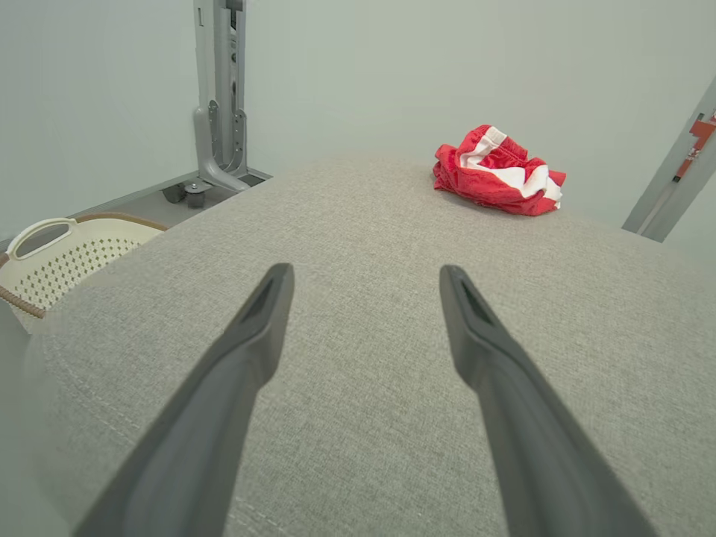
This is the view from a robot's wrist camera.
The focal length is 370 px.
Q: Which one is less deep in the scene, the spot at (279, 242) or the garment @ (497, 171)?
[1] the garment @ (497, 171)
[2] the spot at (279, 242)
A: 2
